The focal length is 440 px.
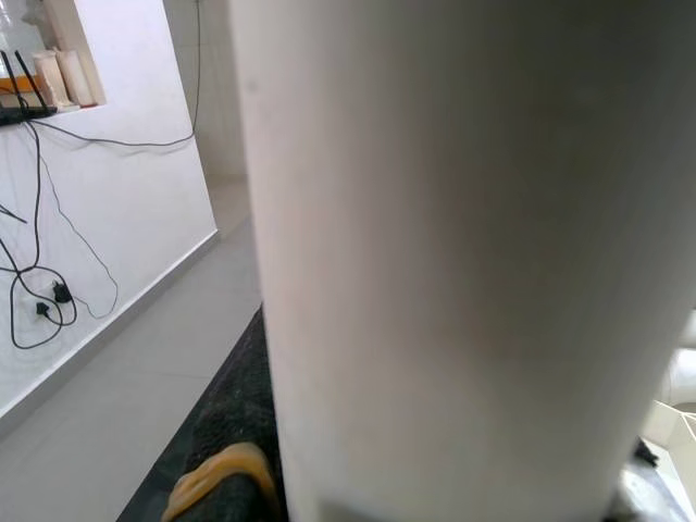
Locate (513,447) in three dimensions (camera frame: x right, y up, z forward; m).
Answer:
(0.024, -0.028, 0.064)

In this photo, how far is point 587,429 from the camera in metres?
0.061

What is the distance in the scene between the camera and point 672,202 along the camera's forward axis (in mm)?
49

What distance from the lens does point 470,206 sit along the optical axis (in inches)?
1.99

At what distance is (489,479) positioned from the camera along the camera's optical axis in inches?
2.65

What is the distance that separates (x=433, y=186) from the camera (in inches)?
2.00

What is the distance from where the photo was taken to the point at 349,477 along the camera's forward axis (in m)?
0.071

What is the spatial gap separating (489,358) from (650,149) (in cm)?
3.1

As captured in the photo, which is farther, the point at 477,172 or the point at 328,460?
the point at 328,460

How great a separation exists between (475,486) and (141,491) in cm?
32.6

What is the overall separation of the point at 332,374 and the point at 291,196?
27mm

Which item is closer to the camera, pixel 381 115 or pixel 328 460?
pixel 381 115

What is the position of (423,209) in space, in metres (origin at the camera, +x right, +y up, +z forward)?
(0.009, 0.005, 0.052)

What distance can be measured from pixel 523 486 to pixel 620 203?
45 millimetres

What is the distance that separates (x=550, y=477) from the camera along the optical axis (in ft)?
0.214

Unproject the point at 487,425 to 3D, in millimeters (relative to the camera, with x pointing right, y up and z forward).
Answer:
(20, -25, 63)

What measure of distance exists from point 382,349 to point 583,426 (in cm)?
3.0

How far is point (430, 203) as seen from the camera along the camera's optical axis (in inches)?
2.04

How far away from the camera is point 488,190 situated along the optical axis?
0.049 meters

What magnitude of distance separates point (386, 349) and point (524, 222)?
25 millimetres

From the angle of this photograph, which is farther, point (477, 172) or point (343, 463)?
point (343, 463)
